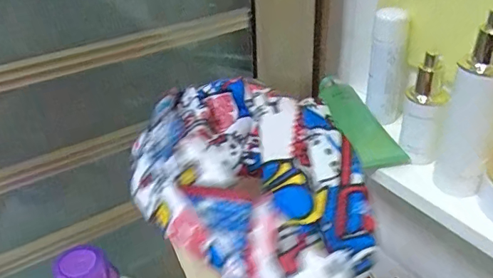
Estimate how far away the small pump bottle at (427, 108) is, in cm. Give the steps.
Edges: (438, 54), (411, 163)
Real size ≈ 10.4 cm
Apparent size = sqrt((438 - 411)^2 + (163 - 54)^2) = 112 px
Focal length ≈ 450 px
Distance from the camera = focal length * real size / apparent size = 450 * 10.4 / 112 = 41.8 cm
